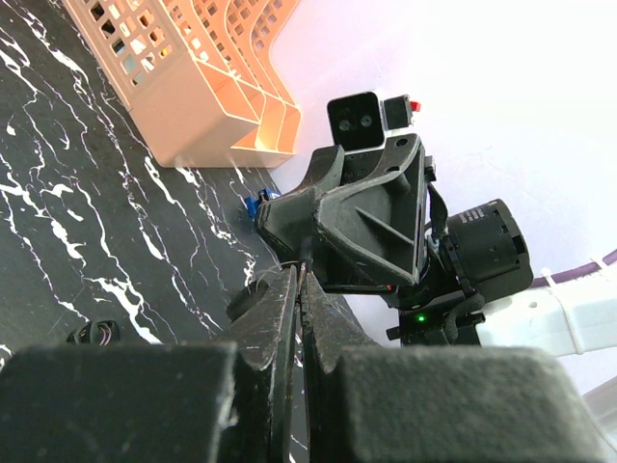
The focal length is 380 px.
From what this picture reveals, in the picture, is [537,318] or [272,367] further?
[537,318]

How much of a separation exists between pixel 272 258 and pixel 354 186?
0.30 m

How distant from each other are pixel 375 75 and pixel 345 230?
51.3cm

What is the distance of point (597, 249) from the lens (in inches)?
21.70

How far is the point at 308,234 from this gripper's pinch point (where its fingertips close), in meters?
0.06

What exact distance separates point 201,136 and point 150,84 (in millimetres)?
71

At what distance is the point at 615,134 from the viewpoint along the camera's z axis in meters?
0.52

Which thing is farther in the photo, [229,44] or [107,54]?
[229,44]

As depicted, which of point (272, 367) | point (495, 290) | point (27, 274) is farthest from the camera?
point (495, 290)

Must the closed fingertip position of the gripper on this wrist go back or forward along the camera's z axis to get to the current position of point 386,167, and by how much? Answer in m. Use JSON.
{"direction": "forward", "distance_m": 0.075}

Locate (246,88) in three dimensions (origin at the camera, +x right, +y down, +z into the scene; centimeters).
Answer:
(-6.7, -17.7, 45.7)

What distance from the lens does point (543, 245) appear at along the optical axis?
0.58 metres

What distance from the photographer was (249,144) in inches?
20.22

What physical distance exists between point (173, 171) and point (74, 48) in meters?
0.14

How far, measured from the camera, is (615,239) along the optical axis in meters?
0.54

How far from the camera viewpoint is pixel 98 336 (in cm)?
21.1

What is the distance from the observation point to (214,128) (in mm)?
360

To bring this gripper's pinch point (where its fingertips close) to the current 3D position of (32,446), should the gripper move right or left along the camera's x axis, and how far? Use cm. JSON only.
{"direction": "left", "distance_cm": 1.9}

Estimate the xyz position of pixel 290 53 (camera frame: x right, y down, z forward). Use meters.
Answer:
(-0.019, -0.310, 0.646)

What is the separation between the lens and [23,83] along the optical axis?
10.95 inches

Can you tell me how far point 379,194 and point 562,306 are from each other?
0.19 meters

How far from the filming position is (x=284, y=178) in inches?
26.86

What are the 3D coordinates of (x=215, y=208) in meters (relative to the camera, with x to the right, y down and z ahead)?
(-0.096, -0.028, 0.423)

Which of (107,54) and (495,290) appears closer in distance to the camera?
(495,290)

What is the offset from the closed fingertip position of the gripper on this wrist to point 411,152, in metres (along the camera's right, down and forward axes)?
(0.069, -0.069, 0.083)

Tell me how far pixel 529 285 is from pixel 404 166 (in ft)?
0.49

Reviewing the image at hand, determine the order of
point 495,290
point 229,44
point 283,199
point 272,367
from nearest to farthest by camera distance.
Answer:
point 272,367, point 283,199, point 495,290, point 229,44
